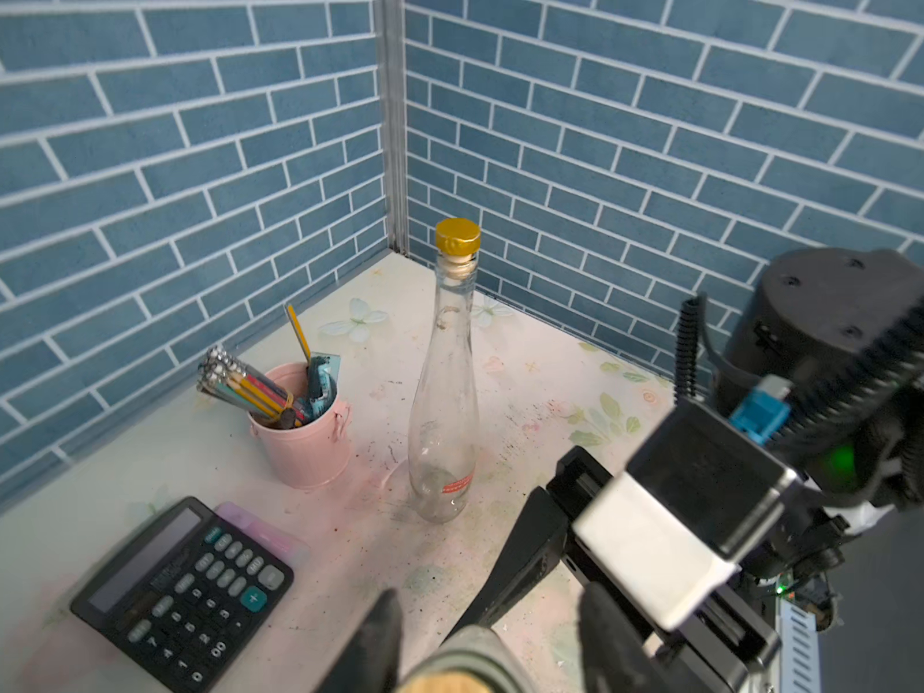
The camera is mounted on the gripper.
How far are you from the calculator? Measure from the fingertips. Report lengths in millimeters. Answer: approx 436 mm
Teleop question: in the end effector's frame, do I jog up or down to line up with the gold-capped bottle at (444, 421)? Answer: It's down.
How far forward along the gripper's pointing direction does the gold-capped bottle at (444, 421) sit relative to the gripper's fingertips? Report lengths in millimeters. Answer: Around 237 mm forward.
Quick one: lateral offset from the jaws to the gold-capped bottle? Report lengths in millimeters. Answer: About 42 mm left, I think.
